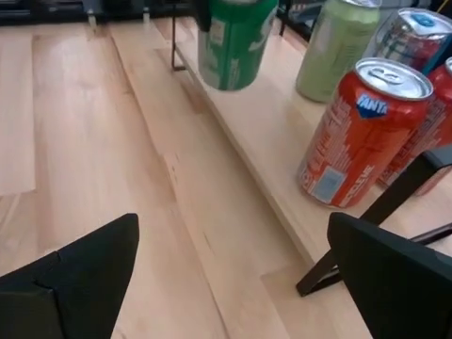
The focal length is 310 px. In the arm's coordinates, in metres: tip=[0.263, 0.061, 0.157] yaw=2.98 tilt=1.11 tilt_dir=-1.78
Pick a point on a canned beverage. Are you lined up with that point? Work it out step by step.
Canned beverage: pixel (421, 31)
Spot straight below the gripper: below the picture
Offset right in the picture ~ 0.180 m
Offset up in the picture ~ 0.215 m
Picture right, in the arm's axes = (cos(yaw), sin(yaw)) = (cos(2.98), sin(2.98)) = (-0.987, 0.161)
Picture up, in the arm's axes = (-sin(yaw), cos(yaw)) = (-0.161, -0.987)
Move = offset right * picture right + offset up * picture up = 0.180 * (-0.987, 0.161) + 0.215 * (-0.161, -0.987) = (-0.212, -0.183) m
New position = tip + move = (0.263, 0.061) + (-0.212, -0.183) = (0.051, -0.122) m
Length of the move = sqrt((-0.212)**2 + (-0.183)**2) = 0.280 m
Lined up (within 0.02 m)? 0.280 >= 0.02, so no
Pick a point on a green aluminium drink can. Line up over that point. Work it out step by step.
Green aluminium drink can: pixel (234, 39)
Spot straight below the gripper: below the picture
Offset right in the picture ~ 0.011 m
Offset up in the picture ~ 0.184 m
Picture right, in the arm's axes = (cos(yaw), sin(yaw)) = (cos(2.98), sin(2.98)) = (-0.987, 0.161)
Picture up, in the arm's axes = (-sin(yaw), cos(yaw)) = (-0.161, -0.987)
Move = offset right * picture right + offset up * picture up = 0.011 * (-0.987, 0.161) + 0.184 * (-0.161, -0.987) = (-0.040, -0.180) m
New position = tip + move = (0.263, 0.061) + (-0.040, -0.180) = (0.223, -0.119) m
Length of the move = sqrt((-0.040)**2 + (-0.180)**2) = 0.184 m
Lined up already (within 0.02 m)? 0.184 >= 0.02, so no
